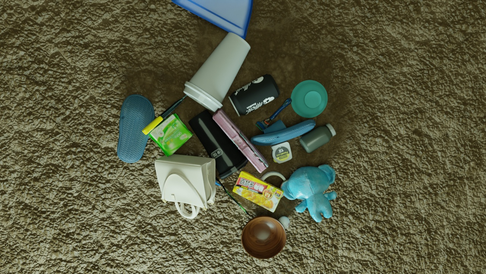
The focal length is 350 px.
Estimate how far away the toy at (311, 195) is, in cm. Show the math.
Edge pixels: (319, 165), (319, 222)
Real size across the view ≈ 18.4 cm
Apparent size = 222 − 165 = 57 px
Depth = focal length × real size / apparent size = 350 × 18.4 / 57 = 113.0 cm
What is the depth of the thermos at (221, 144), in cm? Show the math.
Edge pixels: (198, 114), (236, 172)
Real size across the view ≈ 21.5 cm
Apparent size = √((236 − 198)² + (172 − 114)²) = 69 px
Depth = focal length × real size / apparent size = 350 × 21.5 / 69 = 109.1 cm
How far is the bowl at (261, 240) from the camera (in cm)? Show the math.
Edge pixels: (241, 237), (286, 237)
Real size across the view ≈ 15.0 cm
Apparent size = 286 − 241 = 45 px
Depth = focal length × real size / apparent size = 350 × 15.0 / 45 = 116.7 cm
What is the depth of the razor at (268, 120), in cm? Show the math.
Edge pixels: (289, 98), (259, 129)
Real size across the view ≈ 14.1 cm
Apparent size = √((289 − 259)² + (129 − 98)²) = 43 px
Depth = focal length × real size / apparent size = 350 × 14.1 / 43 = 114.8 cm
